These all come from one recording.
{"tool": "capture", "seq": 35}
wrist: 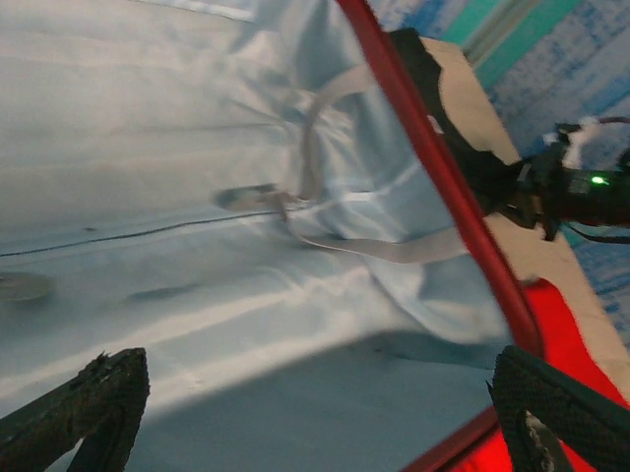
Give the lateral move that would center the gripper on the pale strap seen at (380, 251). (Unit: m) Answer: 0.052 m right
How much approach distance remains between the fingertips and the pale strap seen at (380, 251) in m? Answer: 0.217 m
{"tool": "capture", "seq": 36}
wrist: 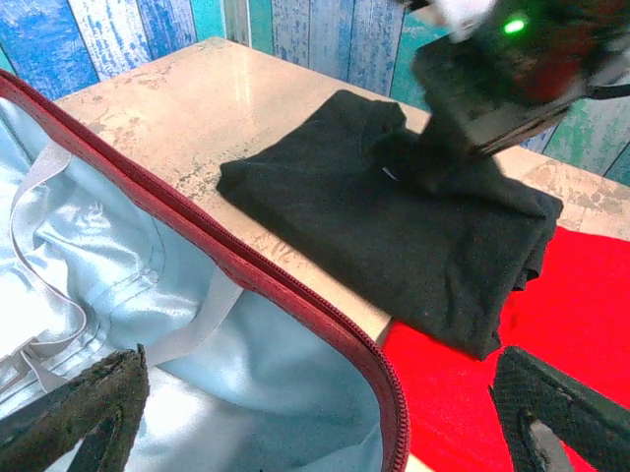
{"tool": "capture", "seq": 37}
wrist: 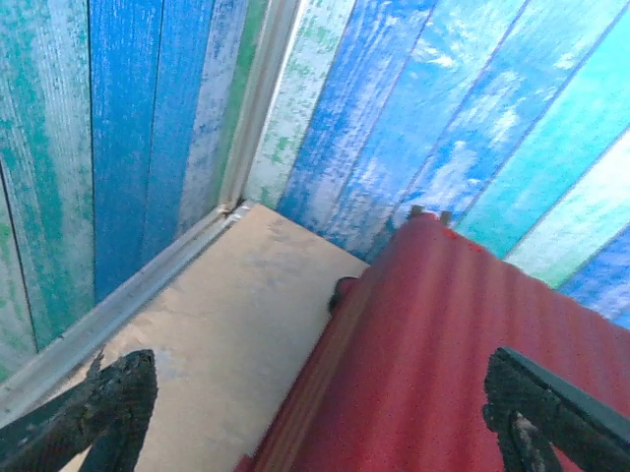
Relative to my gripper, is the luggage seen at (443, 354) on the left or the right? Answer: Right
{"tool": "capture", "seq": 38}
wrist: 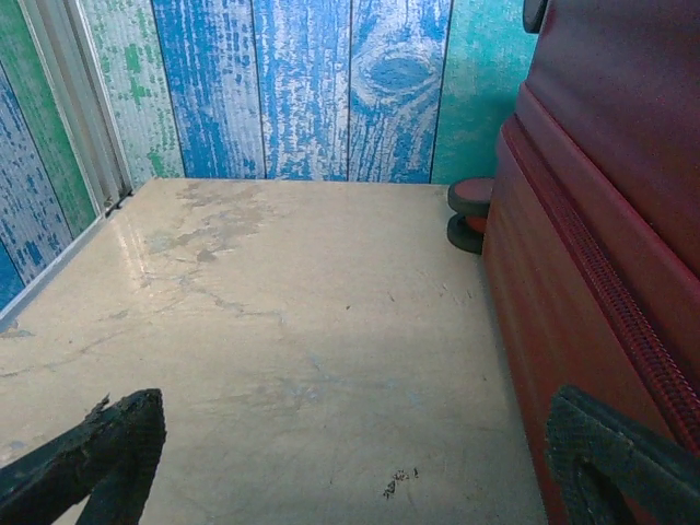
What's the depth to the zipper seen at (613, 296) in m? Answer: 0.139 m
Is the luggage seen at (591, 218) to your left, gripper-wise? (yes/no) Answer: No
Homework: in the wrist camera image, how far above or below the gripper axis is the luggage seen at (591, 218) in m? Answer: 0.014 m up
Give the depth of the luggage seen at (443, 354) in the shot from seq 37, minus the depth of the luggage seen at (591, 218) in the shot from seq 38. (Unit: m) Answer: 0.099 m
